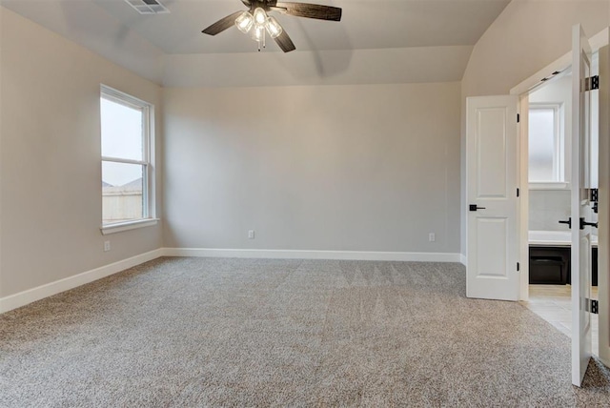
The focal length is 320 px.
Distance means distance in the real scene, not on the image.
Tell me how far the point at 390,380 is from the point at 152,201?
451 cm

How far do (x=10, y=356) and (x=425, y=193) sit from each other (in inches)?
189

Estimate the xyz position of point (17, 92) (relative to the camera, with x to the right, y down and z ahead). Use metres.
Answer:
(-2.66, -1.03, 3.00)

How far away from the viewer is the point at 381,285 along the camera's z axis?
3.71m

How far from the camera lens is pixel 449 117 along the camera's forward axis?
15.9ft

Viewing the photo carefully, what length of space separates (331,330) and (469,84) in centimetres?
386

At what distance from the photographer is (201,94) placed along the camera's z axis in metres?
5.21

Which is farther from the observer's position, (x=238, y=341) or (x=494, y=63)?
(x=494, y=63)

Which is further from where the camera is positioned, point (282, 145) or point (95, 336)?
point (282, 145)

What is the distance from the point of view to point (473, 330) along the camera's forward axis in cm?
252

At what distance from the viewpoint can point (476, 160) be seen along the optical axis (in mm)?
3240

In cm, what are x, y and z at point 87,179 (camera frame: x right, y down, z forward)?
(-254, -28, 379)

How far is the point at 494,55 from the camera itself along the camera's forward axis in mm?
3740

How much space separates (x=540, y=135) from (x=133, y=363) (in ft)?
19.4

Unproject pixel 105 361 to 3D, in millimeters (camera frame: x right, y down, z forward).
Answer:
(-1261, 996, 2051)

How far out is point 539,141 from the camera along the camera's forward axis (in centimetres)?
500

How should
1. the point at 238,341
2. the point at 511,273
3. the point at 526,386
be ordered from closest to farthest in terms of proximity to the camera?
the point at 526,386 → the point at 238,341 → the point at 511,273

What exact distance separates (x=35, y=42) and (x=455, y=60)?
4.89 m

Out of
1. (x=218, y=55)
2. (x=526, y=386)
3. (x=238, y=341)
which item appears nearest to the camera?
(x=526, y=386)

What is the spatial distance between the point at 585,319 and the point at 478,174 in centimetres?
162

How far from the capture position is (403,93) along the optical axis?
4.89m

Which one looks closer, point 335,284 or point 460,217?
point 335,284

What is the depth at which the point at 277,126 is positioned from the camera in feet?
16.8
